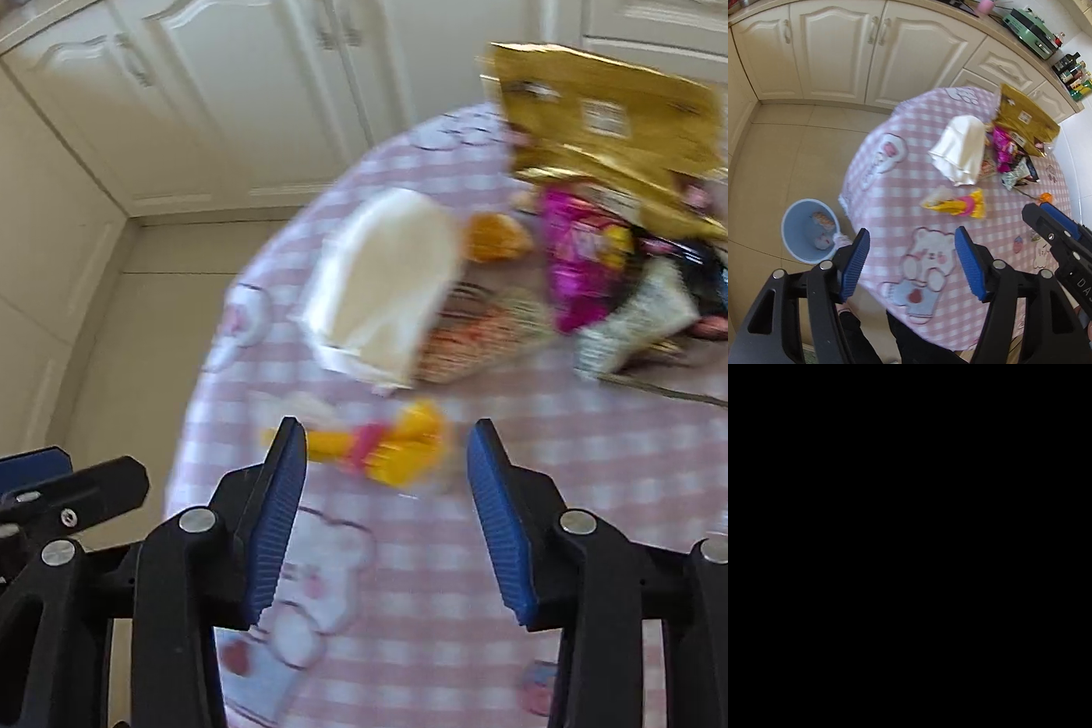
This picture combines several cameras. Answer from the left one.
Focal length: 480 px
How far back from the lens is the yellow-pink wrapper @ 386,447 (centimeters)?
20.4

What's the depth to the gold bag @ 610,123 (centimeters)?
18.7

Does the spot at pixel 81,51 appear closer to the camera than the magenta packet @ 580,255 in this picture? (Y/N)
N

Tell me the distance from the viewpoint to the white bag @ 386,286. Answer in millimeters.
222

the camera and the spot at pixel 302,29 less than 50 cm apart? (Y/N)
N

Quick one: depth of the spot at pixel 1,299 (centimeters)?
89.0

